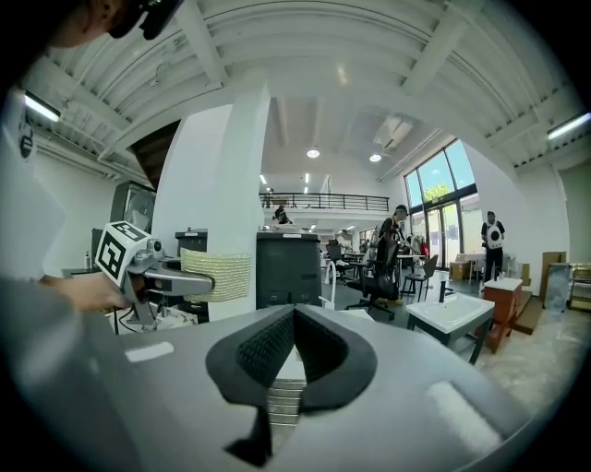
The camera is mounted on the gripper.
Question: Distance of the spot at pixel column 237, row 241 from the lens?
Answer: 0.67 m

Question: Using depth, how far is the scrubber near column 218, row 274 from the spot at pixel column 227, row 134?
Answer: 0.91 m

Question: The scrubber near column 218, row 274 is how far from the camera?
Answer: 0.20 m

